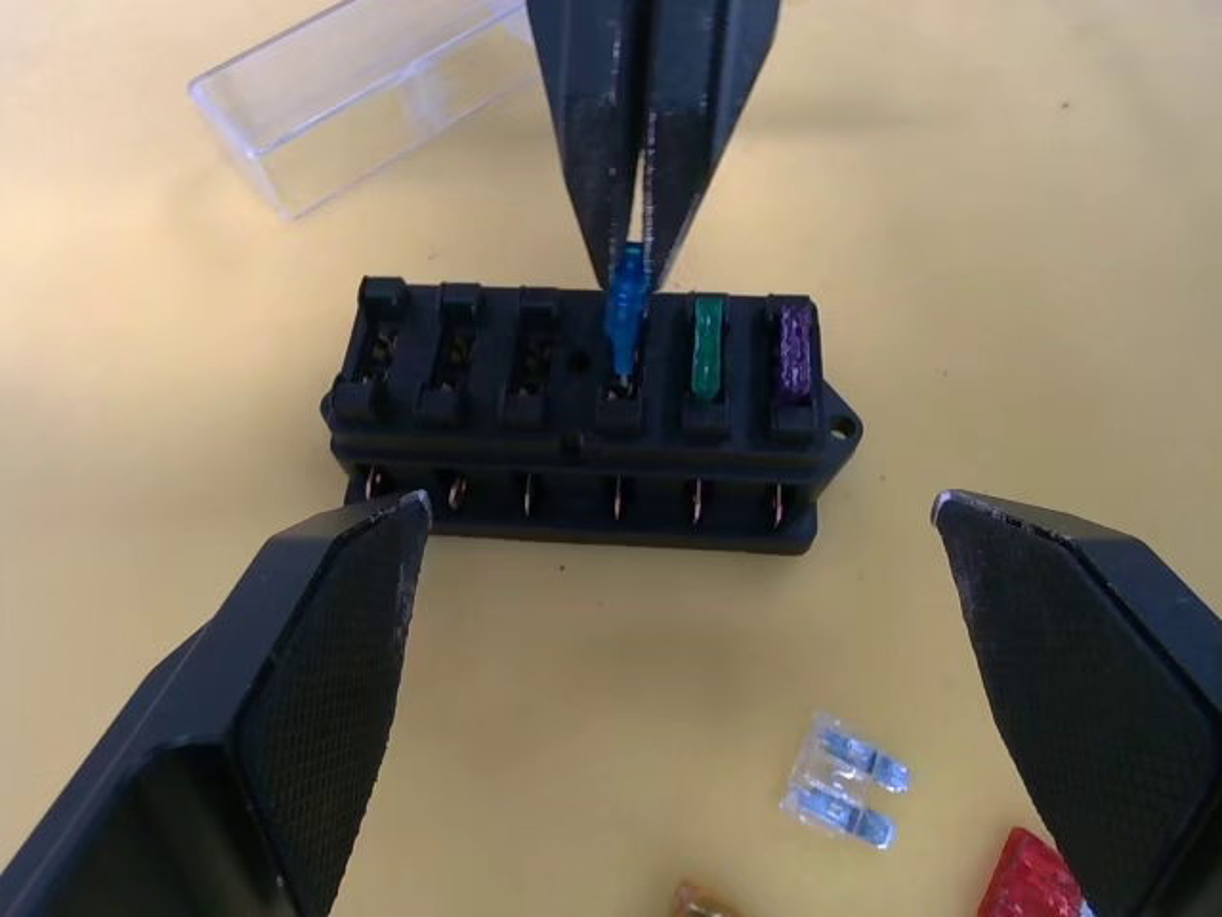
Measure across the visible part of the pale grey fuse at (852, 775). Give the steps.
Physical span ~ 1.5 cm
Endpoints: (834, 829), (865, 741)
Apparent span = sqrt((865 - 834)**2 + (829 - 741)**2) = 93 px
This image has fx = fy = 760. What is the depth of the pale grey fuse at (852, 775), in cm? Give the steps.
Depth = focal length * physical span / apparent span = 760 * 1.5 / 93 = 12.3 cm
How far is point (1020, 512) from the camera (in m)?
0.086
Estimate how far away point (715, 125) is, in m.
0.098
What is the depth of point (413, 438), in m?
0.133
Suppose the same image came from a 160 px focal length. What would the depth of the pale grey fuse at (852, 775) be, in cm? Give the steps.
Depth = focal length * physical span / apparent span = 160 * 1.5 / 93 = 2.6 cm
